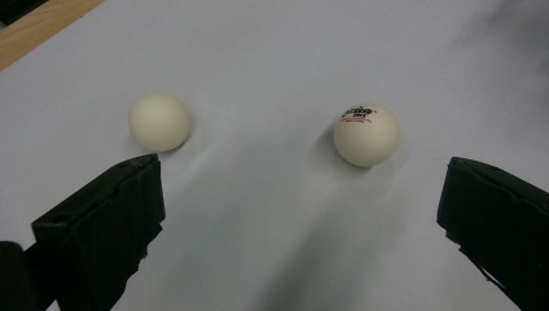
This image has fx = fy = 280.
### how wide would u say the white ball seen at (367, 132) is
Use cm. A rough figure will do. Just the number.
4

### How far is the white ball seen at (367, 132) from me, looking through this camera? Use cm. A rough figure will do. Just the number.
16

